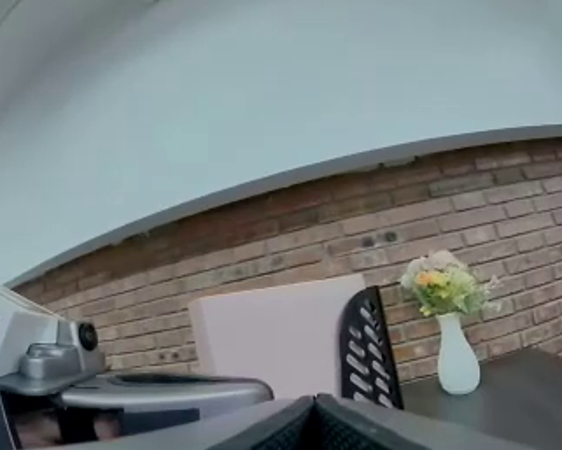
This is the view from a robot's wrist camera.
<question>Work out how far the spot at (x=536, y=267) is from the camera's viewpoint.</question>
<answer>58.2 cm</answer>
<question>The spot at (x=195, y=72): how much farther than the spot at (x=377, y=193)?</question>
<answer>15.8 cm</answer>
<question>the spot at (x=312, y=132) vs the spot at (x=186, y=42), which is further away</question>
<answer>the spot at (x=186, y=42)</answer>
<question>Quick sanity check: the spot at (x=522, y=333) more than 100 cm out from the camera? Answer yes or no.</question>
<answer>no</answer>
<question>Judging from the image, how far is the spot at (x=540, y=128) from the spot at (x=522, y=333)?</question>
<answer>64.7 cm</answer>
